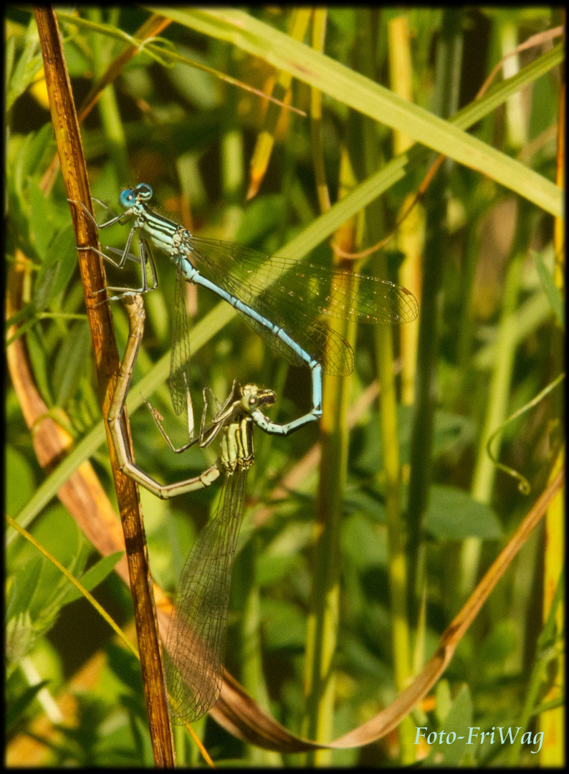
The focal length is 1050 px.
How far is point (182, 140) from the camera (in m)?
0.137
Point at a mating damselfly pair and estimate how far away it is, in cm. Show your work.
Position in the image: (292, 338)
Endpoints: (183, 722), (257, 253)
Span in pixels = sqrt((257 - 183)**2 + (722 - 253)**2) = 475 px
Physical span ~ 4.8 cm
Depth = focal length * physical span / span in pixels = 1050 * 4.8 / 475 = 10.6 cm
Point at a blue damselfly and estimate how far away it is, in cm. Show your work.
Position in the image: (263, 299)
Endpoints: (98, 226), (412, 319)
Span in pixels = sqrt((412 - 98)**2 + (319 - 226)**2) = 327 px
Physical span ~ 3.5 cm
Depth = focal length * physical span / span in pixels = 1050 * 3.5 / 327 = 11.2 cm
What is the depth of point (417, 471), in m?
0.114
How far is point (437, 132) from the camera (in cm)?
8.8
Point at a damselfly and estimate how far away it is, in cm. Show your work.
Position in the image: (211, 542)
Endpoints: (139, 295), (204, 709)
Span in pixels = sqrt((204 - 139)**2 + (709 - 295)**2) = 419 px
Physical span ~ 4.0 cm
Depth = focal length * physical span / span in pixels = 1050 * 4.0 / 419 = 10.0 cm
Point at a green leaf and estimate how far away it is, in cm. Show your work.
Position in the image: (373, 99)
Endpoints: (150, 6), (561, 192)
Span in pixels = sqrt((561 - 150)**2 + (192 - 6)**2) = 451 px
Physical span ~ 3.8 cm
Depth = focal length * physical span / span in pixels = 1050 * 3.8 / 451 = 8.8 cm
